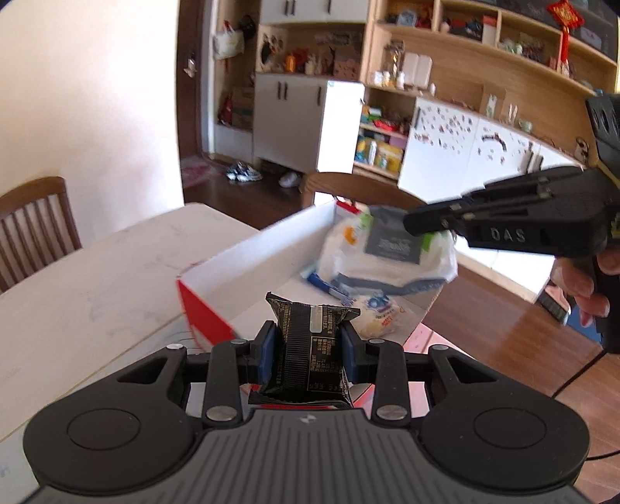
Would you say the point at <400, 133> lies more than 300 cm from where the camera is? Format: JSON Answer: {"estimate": false}
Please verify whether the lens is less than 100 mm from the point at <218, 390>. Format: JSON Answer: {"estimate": true}
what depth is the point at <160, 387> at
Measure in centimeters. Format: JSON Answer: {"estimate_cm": 6.7}
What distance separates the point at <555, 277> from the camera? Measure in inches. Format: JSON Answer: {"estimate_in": 58.8}
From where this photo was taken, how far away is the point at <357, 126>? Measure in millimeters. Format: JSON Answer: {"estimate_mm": 1810}
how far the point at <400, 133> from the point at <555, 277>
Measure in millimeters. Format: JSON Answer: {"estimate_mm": 1518}
